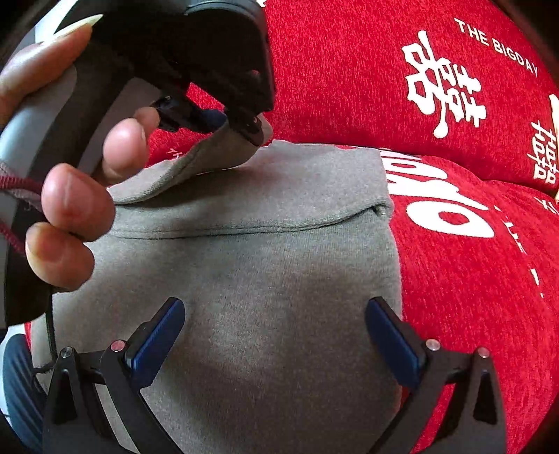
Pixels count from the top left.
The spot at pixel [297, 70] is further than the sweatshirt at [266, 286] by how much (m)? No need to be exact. 0.13 meters
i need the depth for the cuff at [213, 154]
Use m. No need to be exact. 0.16 meters
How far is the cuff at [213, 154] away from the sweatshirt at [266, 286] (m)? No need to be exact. 0.11 meters
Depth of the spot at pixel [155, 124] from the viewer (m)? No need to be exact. 0.07 meters
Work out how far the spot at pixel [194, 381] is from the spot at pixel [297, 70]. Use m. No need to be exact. 0.39 meters
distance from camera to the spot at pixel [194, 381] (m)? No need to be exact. 0.09 meters
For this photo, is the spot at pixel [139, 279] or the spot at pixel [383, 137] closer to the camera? the spot at pixel [139, 279]
